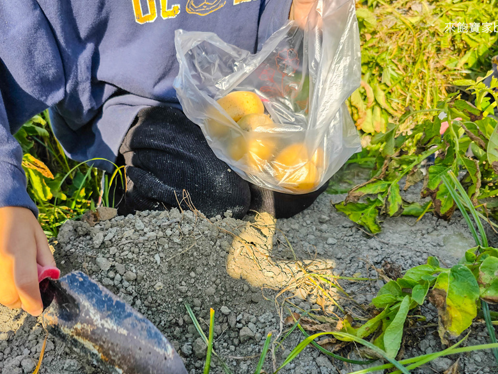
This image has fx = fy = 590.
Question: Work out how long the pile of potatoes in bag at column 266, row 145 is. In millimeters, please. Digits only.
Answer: 146

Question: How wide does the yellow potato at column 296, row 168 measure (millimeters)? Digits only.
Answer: 53

